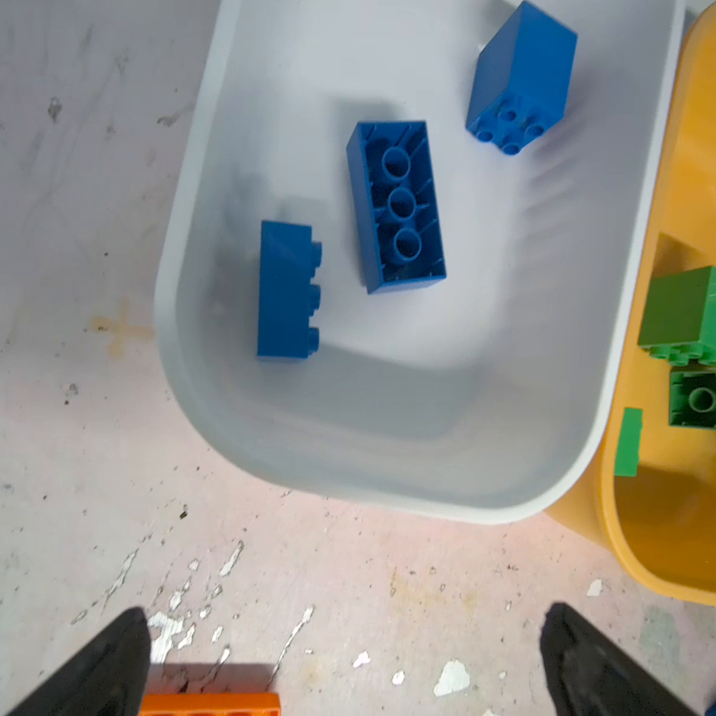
Input: If this image were projected onto a thin screen and watched from behind the screen, would the green brick at <706, 396> appear to the left or right of the blue brick at <388, 147>?
[A] left
[B] right
Output: A
Input: Suppose the picture is spun 180°: on which side of the small blue lego at <289, 252> does the green brick at <706, 396> land, right or left?
[A] left
[B] right
Output: A
Input: Does a band rising from the image's bottom edge touch the green brick at <706, 396> before it touches the small blue lego at <289, 252>?
[A] yes
[B] no
Output: A
Input: A rangefinder aimed at the green brick at <706, 396> accidentally measured the small blue lego at <289, 252> instead. Is the resulting reading for the green brick at <706, 396> too high or too low?
[A] too high
[B] too low
Output: B
